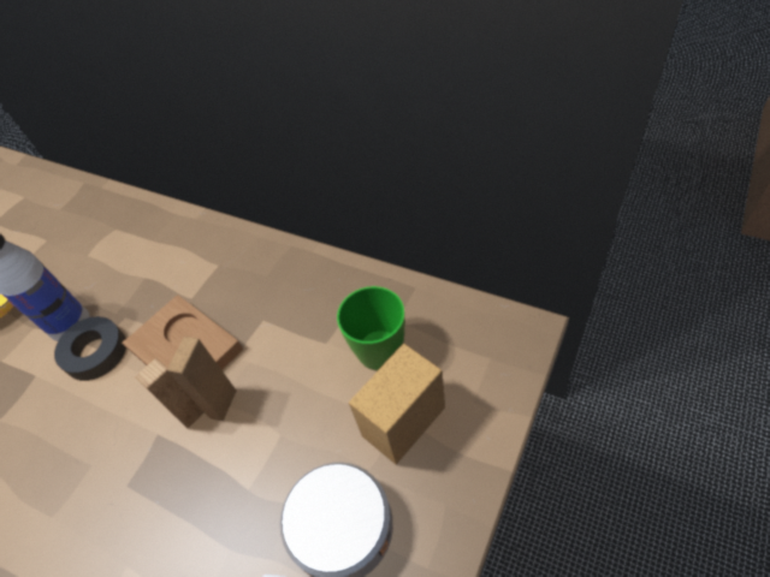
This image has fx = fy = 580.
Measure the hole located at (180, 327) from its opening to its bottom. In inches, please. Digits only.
0.3

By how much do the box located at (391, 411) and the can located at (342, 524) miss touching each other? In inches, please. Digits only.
0.9

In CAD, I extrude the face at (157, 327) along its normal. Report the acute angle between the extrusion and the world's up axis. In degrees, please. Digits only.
1

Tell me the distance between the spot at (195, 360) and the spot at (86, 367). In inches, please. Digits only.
6.6

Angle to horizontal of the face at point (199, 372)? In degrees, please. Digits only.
90

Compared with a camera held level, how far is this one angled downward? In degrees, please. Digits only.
53

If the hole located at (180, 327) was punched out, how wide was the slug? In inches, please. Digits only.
1.4

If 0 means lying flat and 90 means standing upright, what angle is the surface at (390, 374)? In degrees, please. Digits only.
0

